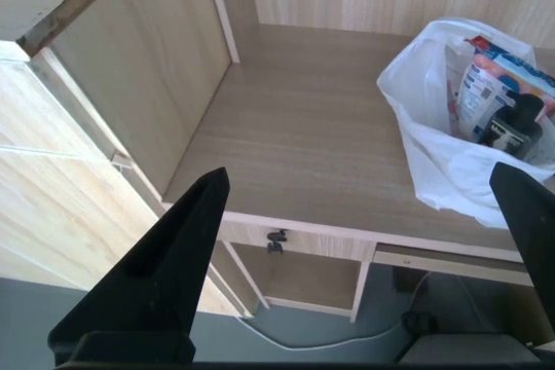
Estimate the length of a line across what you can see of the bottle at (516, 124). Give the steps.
Physical size ≈ 6.1 cm
Endpoints: (495, 113), (539, 137)
Apparent size = √((539 - 495)² + (137 - 113)²) = 50 px
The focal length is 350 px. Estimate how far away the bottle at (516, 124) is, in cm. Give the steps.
Distance = focal length · physical size / apparent size = 350 · 6.1 / 50 = 42.7 cm
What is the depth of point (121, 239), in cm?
59.1
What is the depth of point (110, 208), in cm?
49.1
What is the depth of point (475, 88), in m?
0.50
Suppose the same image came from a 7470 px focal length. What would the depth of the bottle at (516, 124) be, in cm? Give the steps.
Distance = focal length · physical size / apparent size = 7470 · 6.1 / 50 = 911.3 cm
